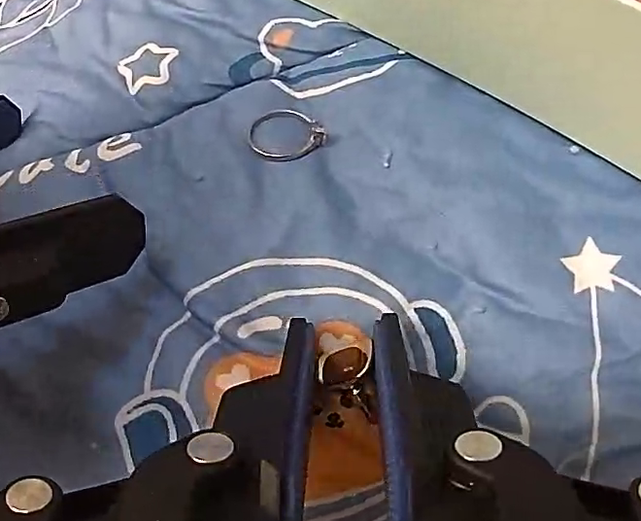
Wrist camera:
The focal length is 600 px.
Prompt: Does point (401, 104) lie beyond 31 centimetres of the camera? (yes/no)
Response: No

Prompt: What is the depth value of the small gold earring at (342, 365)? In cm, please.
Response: 12.3 centimetres

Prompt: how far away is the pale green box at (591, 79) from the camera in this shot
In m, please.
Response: 0.119 metres

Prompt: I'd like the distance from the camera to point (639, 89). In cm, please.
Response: 11.0 centimetres

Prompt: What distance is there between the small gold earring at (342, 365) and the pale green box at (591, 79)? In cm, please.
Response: 8.3 centimetres

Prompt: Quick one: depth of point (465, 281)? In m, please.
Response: 0.129 metres

